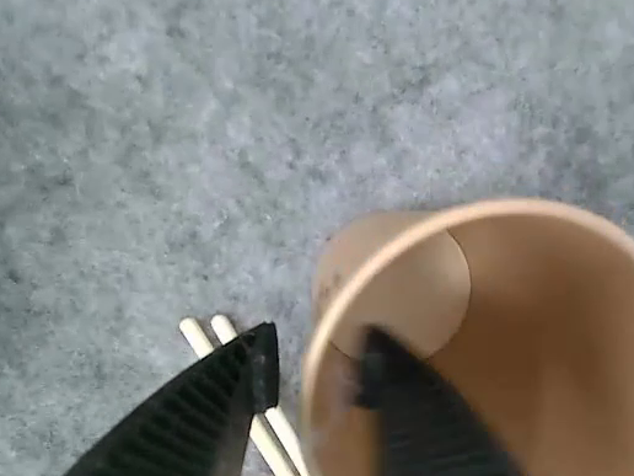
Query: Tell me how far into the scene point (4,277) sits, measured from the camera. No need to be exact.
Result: Approx. 18 centimetres
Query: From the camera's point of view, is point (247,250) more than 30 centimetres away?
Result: Nope
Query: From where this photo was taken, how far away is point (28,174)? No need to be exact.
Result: Approx. 17 centimetres
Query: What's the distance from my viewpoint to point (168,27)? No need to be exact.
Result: Approx. 16 centimetres
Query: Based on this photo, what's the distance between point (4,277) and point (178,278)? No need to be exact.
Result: Approx. 5 centimetres
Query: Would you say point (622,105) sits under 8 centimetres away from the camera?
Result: Nope
